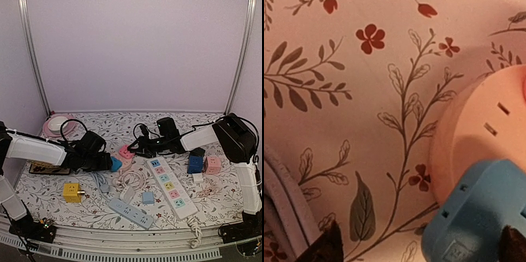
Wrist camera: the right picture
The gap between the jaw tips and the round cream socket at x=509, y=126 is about 0.07 meters.
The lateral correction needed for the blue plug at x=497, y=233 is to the right.
